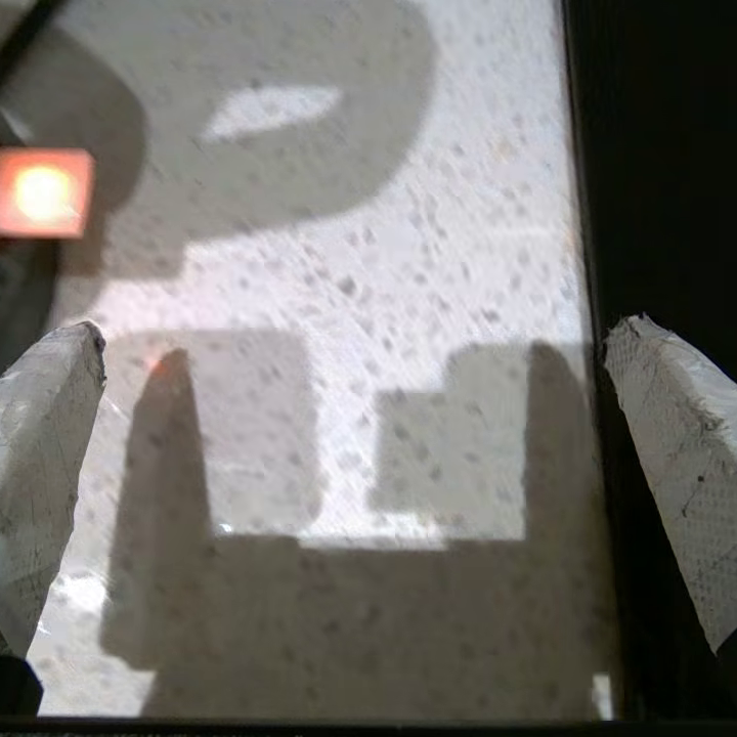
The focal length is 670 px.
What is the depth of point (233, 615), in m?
0.130
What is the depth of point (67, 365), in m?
0.109
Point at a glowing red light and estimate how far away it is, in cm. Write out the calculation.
Location: (35, 193)
Edges: (27, 235), (29, 148)
Span in the image = √((29 - 27)² + (235 - 148)²) = 87 px
Actual span ≈ 1.6 cm
Distance = focal length × actual span / span in the image = 670 × 1.6 / 87 = 12.3 cm
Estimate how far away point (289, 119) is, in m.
0.181
